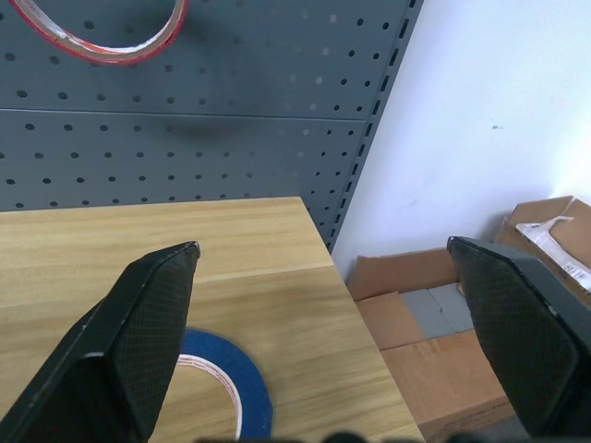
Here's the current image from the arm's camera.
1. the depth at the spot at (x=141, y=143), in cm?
The depth is 31.0cm.
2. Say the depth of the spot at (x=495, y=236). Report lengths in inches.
Depth: 37.6in.
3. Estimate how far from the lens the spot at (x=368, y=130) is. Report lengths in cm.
The depth is 38.5cm.
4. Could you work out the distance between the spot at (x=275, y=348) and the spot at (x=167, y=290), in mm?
That's roughly 196mm.
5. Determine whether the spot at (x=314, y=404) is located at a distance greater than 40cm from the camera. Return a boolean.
False
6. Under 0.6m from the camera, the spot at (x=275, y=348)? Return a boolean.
True
